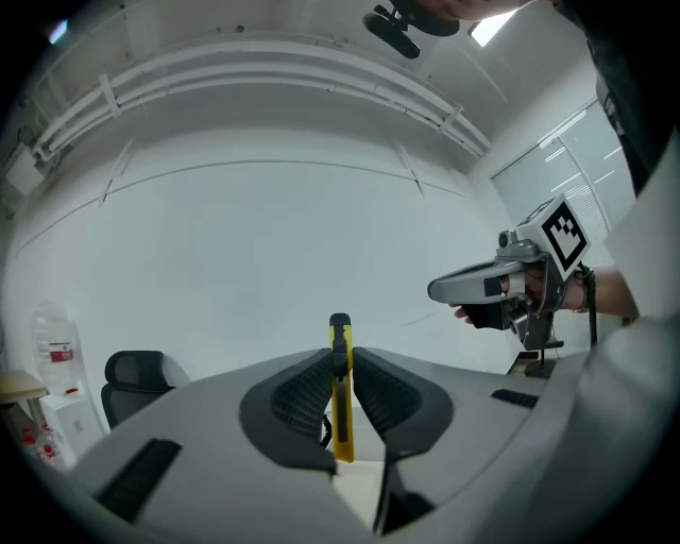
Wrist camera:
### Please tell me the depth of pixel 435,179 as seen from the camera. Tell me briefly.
Pixel 435,179 is at a depth of 1.384m.

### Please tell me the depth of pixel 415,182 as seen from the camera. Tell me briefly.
Pixel 415,182 is at a depth of 1.238m.

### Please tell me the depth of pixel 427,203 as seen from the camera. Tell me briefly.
Pixel 427,203 is at a depth of 1.195m.

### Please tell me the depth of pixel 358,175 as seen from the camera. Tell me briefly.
Pixel 358,175 is at a depth of 1.022m.

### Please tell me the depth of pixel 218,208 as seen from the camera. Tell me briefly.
Pixel 218,208 is at a depth of 0.668m.

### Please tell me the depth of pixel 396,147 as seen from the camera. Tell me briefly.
Pixel 396,147 is at a depth of 1.364m.

